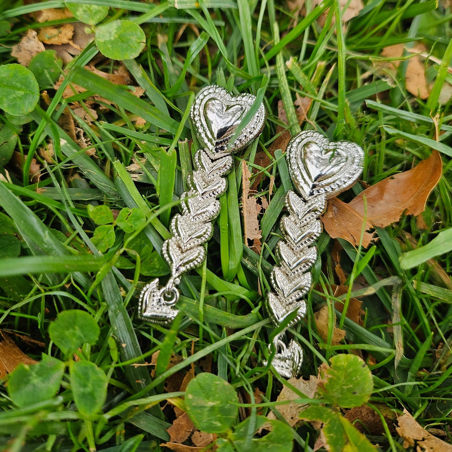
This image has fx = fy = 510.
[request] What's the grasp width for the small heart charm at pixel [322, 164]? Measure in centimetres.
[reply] 2.0 cm
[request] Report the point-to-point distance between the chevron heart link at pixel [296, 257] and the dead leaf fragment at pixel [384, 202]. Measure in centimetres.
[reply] 2.9 cm
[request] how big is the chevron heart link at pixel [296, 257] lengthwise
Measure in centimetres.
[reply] 1.0 cm
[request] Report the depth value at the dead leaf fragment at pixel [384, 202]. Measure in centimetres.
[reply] 13.8 cm
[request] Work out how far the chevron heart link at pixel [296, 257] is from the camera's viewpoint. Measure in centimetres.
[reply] 13.3 cm
